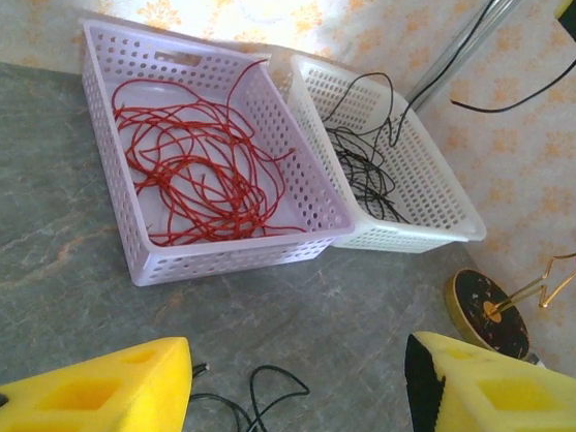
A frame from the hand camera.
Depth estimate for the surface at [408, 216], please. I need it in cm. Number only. 69.3
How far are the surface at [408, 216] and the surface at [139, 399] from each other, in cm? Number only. 66.7
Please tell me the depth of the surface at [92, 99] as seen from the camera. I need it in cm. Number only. 48.0
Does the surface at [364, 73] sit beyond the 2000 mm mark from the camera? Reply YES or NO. NO
